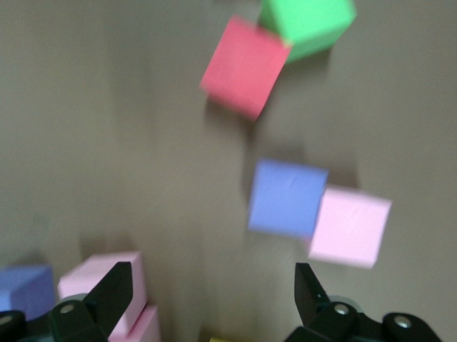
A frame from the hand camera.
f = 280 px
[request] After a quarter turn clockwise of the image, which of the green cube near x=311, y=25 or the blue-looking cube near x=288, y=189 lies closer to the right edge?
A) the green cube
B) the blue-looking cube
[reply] A
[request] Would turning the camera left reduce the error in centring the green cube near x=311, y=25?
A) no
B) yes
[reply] A
